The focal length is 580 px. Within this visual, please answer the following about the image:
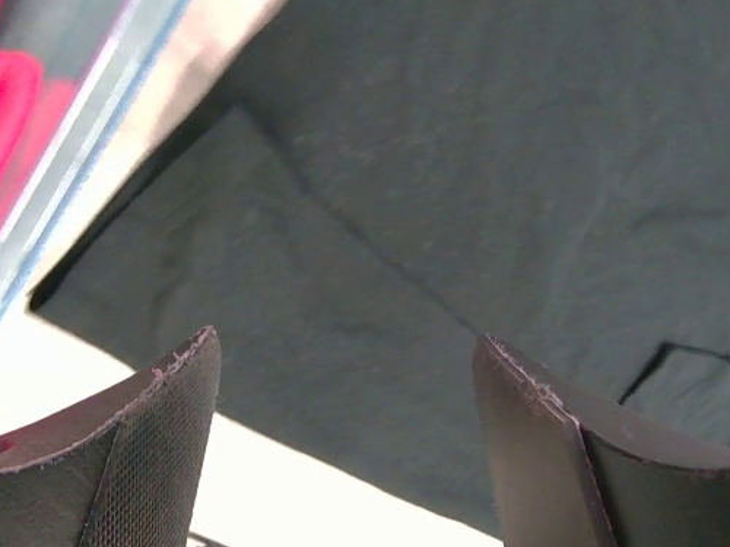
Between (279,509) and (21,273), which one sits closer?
(21,273)

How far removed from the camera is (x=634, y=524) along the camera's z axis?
6.6cm

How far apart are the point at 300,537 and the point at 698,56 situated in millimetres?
394

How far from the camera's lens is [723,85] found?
14.13 inches

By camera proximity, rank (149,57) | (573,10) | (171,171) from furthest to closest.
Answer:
(573,10)
(171,171)
(149,57)

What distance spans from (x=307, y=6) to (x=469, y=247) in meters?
0.158

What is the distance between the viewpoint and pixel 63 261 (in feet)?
0.812

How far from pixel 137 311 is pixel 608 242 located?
0.291m

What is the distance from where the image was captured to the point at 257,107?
0.828ft

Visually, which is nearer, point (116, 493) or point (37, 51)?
point (116, 493)

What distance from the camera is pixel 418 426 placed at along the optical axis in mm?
380

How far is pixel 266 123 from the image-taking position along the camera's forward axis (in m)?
0.257

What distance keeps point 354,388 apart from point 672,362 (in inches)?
10.98

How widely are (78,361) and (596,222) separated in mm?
308

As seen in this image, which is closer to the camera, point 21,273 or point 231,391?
point 21,273

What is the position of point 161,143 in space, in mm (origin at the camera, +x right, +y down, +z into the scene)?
(-87, -55, 243)

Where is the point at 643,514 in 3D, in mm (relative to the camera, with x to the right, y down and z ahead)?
(31, 27, 63)

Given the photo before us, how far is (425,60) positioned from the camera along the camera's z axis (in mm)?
274

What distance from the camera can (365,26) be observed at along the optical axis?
0.840 ft

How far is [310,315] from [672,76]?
25.7 centimetres

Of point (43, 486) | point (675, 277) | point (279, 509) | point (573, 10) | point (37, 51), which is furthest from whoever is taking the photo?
point (675, 277)

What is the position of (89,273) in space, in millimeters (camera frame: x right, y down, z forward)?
(-123, 0, 254)

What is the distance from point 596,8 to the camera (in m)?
0.299
